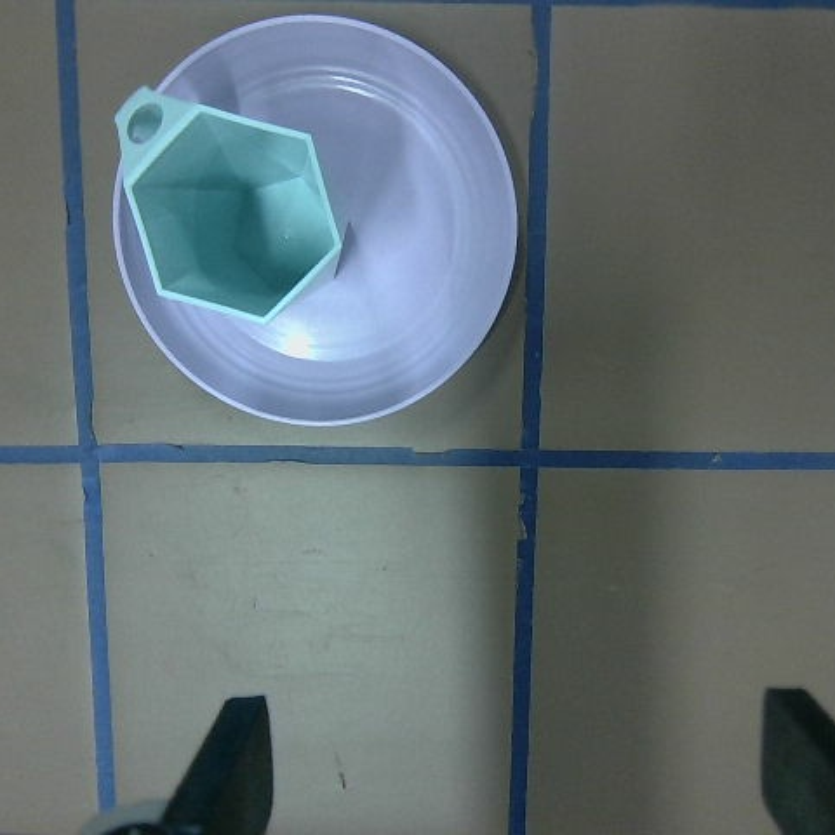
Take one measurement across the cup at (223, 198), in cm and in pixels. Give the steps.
Actual size ≈ 7.6 cm
Opposite edges: (194, 302), (246, 118)
Apparent size = √((246 - 194)² + (302 - 118)²) = 191 px
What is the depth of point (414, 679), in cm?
46.6
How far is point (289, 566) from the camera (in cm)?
45.6
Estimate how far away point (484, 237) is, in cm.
41.3
